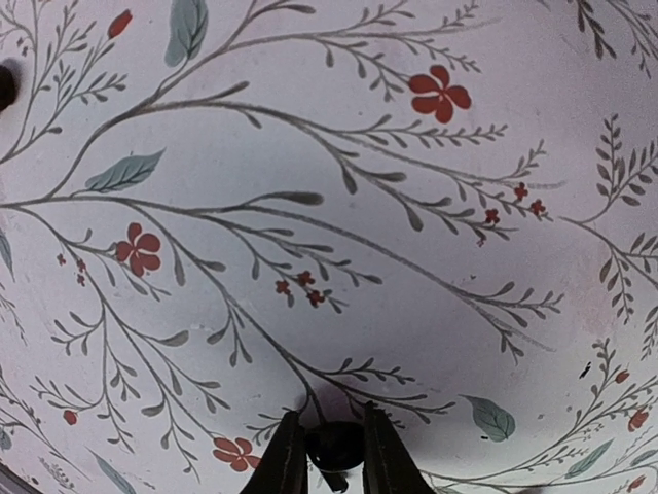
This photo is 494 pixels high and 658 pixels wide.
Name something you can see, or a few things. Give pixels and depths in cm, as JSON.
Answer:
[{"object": "tiny glossy black earbud", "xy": [336, 444], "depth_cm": 8.9}]

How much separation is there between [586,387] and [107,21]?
0.188 meters

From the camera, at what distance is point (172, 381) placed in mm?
96

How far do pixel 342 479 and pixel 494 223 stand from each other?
91 mm

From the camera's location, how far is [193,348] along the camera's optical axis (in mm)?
93

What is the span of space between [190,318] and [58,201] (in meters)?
0.058

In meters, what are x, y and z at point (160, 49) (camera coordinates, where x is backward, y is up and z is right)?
(-0.076, 0.052, -0.045)

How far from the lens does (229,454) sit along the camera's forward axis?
10.1cm

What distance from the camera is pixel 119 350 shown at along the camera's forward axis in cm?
9.6

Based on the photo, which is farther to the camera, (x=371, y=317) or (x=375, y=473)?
(x=371, y=317)

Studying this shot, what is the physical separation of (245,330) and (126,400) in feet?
0.192

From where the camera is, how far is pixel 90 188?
8.5 centimetres

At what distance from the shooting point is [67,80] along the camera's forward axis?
79mm

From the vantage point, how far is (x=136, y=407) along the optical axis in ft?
0.328

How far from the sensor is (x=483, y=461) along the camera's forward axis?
9.5 centimetres

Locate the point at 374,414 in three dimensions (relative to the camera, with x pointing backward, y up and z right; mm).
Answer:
(-87, -46, 12)
